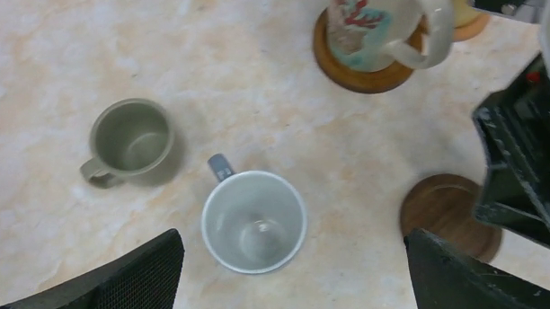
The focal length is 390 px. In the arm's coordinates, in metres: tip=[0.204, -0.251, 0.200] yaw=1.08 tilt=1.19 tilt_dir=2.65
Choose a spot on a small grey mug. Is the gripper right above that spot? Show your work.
Small grey mug: at (130, 134)
Spot straight below the gripper: (291, 281)
Gap right in the picture ≈ -0.142 m
Gap up in the picture ≈ 0.124 m
Picture right, in the arm's axes = (cos(yaw), sin(yaw)) = (cos(1.08), sin(1.08)) = (0.471, 0.882)
Picture up, in the arm's axes = (-sin(yaw), cos(yaw)) = (-0.882, 0.471)
Move = gap right × picture right + gap up × picture up = -0.142 × (0.471, 0.882) + 0.124 × (-0.882, 0.471) = (-0.176, -0.067) m
Goal = tip + move = (0.204, -0.251) + (-0.176, -0.067) = (0.028, -0.318) m
Distance to move = √((-0.176)² + (-0.067)²) = 0.188 m
Lined up (within 0.02 m)? 0.188 ≥ 0.02, so no
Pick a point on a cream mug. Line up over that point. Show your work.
Cream mug: at (379, 4)
Spot straight below the gripper: (291, 281)
Gap right in the picture ≈ 0.062 m
Gap up in the picture ≈ 0.185 m
Picture right, in the arm's axes = (cos(yaw), sin(yaw)) = (cos(1.08), sin(1.08)) = (0.471, 0.882)
Picture up, in the arm's axes = (-sin(yaw), cos(yaw)) = (-0.882, 0.471)
Move = gap right × picture right + gap up × picture up = 0.062 × (0.471, 0.882) + 0.185 × (-0.882, 0.471) = (-0.134, 0.142) m
Goal = tip + move = (0.204, -0.251) + (-0.134, 0.142) = (0.070, -0.109) m
Distance to move = √((-0.134)² + 0.142²) = 0.195 m
Already lined up (within 0.02 m)? 0.195 ≥ 0.02, so no
